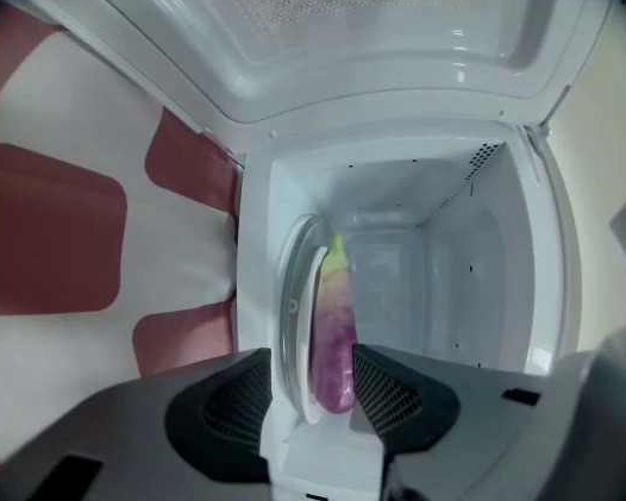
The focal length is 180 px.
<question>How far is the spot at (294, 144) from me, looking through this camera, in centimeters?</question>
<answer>Roughly 12.2 cm.</answer>
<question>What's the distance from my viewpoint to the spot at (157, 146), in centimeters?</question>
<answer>Roughly 8.4 cm.</answer>
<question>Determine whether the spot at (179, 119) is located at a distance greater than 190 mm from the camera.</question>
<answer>Nope.</answer>
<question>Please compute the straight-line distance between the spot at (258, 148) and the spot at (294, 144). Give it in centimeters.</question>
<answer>Roughly 2.9 cm.</answer>
